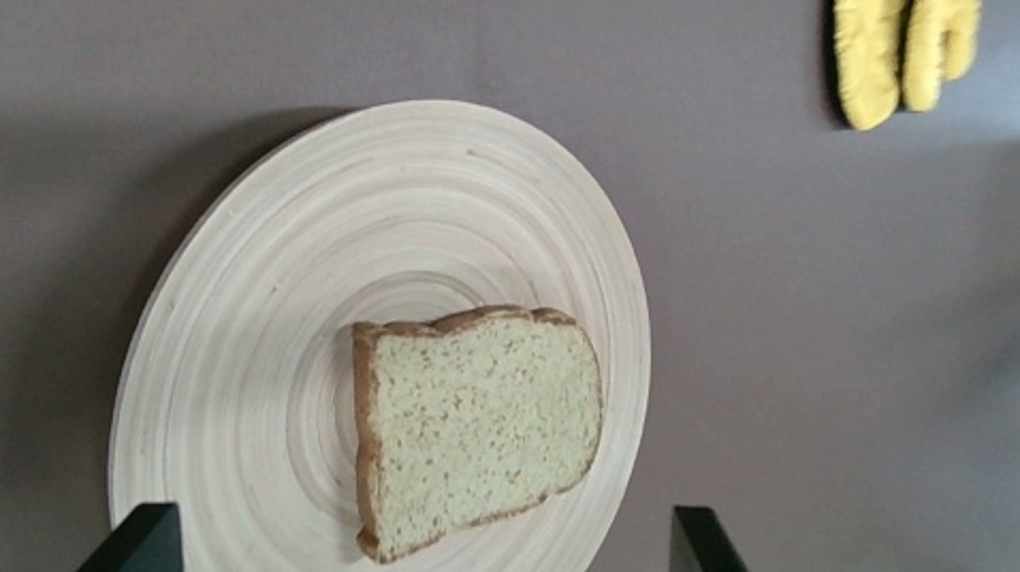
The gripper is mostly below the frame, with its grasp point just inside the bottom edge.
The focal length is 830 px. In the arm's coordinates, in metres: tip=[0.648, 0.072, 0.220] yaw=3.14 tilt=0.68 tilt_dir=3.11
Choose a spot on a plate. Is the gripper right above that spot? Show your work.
Plate: at (412, 210)
Where the gripper would land: (139, 370)
Offset right in the picture ≈ 0.137 m
Offset up in the picture ≈ 0.052 m
Picture right, in the arm's axes = (cos(yaw), sin(yaw)) = (cos(3.14), sin(3.14)) = (-1.000, 0.002)
Picture up, in the arm's axes = (-sin(yaw), cos(yaw)) = (-0.002, -1.000)
Move = offset right × picture right + offset up × picture up = 0.137 × (-1.000, 0.002) + 0.052 × (-0.002, -1.000) = (-0.137, -0.052) m
Target = tip + move = (0.648, 0.072) + (-0.137, -0.052) = (0.511, 0.020) m
Length of the move = √((-0.137)² + (-0.052)²) = 0.147 m
Lined up (within 0.02 m)? 0.147 ≥ 0.02, so no
